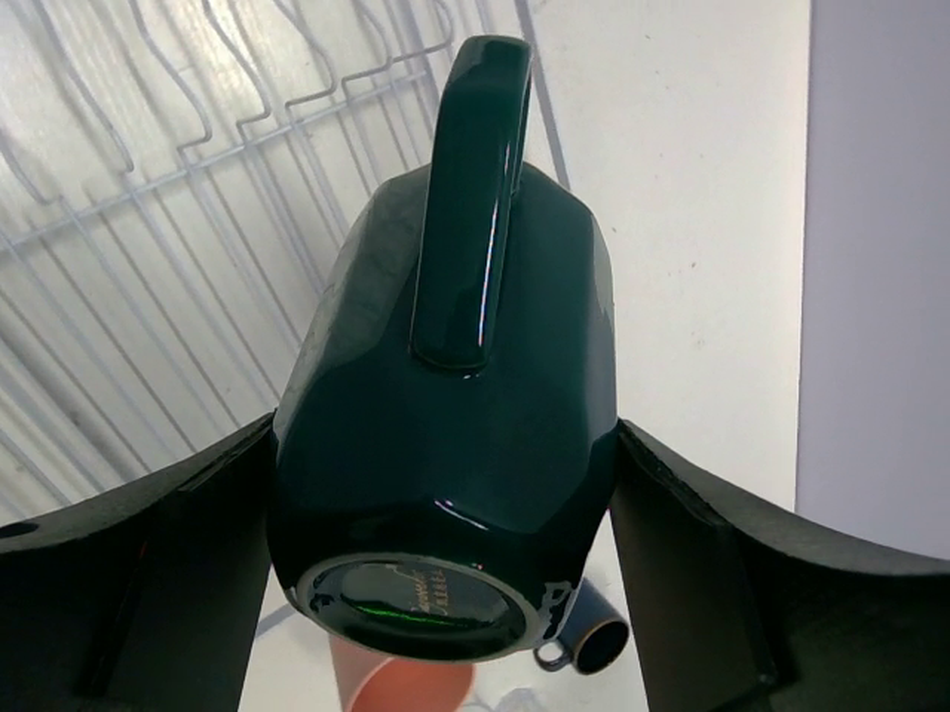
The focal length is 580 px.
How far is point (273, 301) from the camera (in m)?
0.360
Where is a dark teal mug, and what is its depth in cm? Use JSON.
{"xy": [447, 419], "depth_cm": 10.2}
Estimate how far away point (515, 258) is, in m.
0.124
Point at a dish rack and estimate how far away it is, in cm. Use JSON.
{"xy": [196, 147], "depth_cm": 31.2}
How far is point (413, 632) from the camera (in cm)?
12.3
